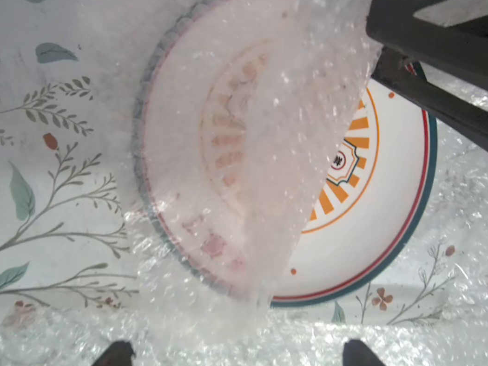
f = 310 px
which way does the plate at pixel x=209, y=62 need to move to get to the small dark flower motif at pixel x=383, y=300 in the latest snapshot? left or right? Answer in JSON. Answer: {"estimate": "right"}
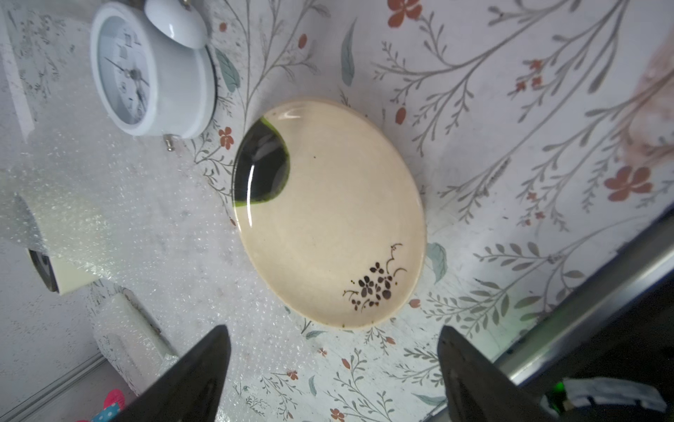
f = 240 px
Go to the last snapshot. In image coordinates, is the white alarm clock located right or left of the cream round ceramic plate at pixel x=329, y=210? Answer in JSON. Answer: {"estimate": "left"}
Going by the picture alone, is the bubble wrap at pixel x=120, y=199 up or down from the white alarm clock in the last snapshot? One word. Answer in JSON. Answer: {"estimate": "down"}
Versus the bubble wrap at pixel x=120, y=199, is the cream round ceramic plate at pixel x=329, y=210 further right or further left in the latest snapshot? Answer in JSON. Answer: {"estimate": "right"}
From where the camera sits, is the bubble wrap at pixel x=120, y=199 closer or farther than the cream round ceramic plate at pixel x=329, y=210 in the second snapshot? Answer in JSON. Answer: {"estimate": "farther"}
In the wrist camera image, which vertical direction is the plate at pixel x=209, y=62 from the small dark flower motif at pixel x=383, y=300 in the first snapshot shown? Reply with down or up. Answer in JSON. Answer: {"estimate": "up"}
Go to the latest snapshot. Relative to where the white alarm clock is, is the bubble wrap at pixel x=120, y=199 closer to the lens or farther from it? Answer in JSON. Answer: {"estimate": "farther"}
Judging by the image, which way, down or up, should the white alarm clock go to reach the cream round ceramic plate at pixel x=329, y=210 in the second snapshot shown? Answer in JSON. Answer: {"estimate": "down"}
